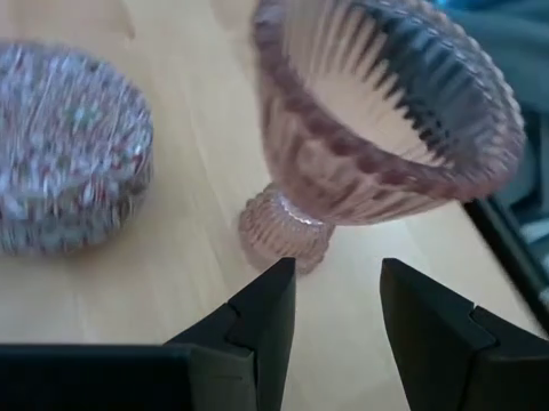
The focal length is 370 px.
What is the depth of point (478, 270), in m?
0.18
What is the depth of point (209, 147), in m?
0.16
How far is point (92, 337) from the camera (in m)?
0.11
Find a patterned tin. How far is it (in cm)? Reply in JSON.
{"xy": [37, 144], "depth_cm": 9.5}
